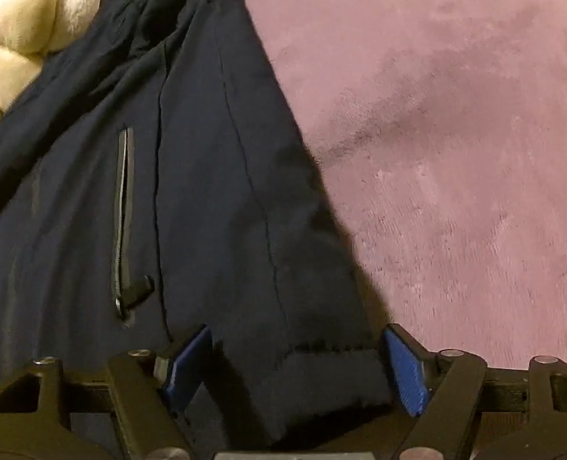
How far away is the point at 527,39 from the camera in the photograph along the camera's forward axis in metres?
0.15

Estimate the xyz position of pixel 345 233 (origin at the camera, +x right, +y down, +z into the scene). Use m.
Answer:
(0.025, 0.001, 0.172)

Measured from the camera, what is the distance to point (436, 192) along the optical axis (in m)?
0.15

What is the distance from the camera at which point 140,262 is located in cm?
23.5

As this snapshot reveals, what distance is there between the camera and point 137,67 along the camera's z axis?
13.72 inches

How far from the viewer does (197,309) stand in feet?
0.59

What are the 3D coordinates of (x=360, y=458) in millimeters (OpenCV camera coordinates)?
(11, 34, 57)

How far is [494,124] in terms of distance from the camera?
14.8 cm

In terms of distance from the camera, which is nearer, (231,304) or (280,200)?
(231,304)

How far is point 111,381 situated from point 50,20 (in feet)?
2.57

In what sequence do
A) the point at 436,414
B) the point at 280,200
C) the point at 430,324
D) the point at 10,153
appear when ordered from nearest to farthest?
1. the point at 436,414
2. the point at 430,324
3. the point at 280,200
4. the point at 10,153

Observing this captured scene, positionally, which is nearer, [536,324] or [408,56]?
[536,324]

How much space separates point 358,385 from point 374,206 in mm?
74

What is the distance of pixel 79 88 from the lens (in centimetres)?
41.6

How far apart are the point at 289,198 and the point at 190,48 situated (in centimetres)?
20.5

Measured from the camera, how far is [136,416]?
6.8 cm

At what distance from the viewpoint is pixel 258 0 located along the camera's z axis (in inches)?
12.68

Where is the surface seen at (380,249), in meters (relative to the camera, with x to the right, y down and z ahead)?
(0.036, 0.007, 0.159)

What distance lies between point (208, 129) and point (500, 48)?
166 mm

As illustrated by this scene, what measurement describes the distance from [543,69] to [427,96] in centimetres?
5.2

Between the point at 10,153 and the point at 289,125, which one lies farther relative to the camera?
the point at 10,153

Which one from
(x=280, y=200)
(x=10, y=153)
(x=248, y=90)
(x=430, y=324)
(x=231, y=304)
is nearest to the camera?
(x=430, y=324)

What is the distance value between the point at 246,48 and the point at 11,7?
2.091ft
